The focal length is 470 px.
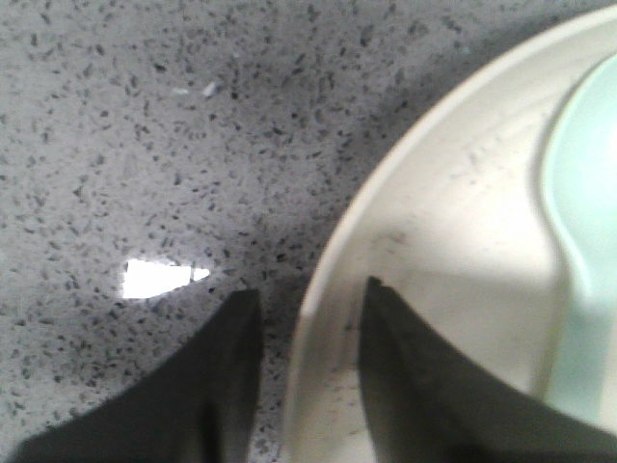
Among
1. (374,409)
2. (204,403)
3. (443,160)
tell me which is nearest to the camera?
(204,403)

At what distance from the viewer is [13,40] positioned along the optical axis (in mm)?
126

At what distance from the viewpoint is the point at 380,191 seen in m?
0.121

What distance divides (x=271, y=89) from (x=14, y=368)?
103mm

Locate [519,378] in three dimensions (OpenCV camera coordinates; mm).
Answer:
(58, 46, 131)

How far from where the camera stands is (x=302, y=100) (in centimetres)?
12.9

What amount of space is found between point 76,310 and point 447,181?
0.105 metres

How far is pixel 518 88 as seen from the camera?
4.55 inches

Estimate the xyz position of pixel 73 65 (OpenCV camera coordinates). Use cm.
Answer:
(-6.3, -3.8, 12.7)

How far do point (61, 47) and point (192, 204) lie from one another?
0.176 feet

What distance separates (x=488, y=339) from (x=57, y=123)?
0.427 feet

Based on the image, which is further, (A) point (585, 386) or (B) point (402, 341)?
(A) point (585, 386)

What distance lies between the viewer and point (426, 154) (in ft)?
0.391

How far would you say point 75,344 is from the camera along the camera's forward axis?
129mm

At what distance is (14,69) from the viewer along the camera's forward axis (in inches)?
4.97

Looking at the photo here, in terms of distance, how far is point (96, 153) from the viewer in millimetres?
128

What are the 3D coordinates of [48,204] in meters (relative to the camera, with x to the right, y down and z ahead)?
(-0.070, -0.001, 0.128)

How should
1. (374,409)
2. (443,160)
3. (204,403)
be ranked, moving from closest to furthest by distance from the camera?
(204,403) < (374,409) < (443,160)

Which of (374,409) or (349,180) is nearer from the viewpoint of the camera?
(374,409)

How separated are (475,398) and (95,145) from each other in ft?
0.359

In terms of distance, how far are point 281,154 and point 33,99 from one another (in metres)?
0.067

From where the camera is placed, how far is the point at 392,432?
0.088 meters
